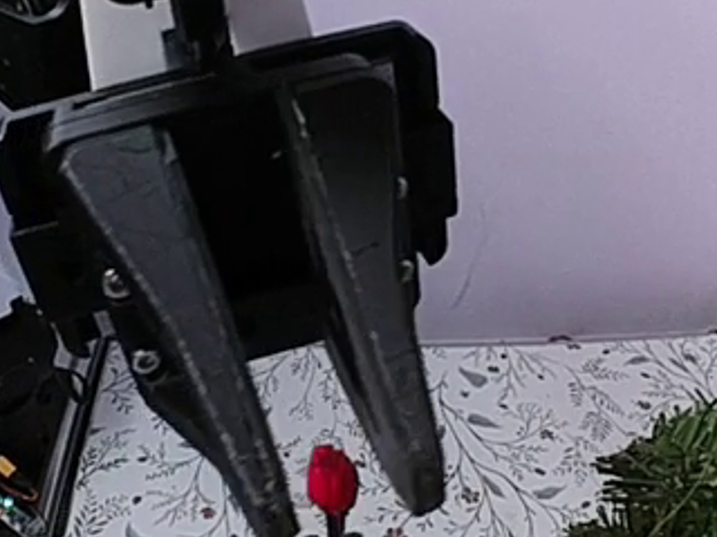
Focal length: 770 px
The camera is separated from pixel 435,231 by 7.5 in.
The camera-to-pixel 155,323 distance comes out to 4.6 in.
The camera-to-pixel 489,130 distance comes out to 27.9 in.
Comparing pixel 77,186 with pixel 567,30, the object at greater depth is pixel 567,30.
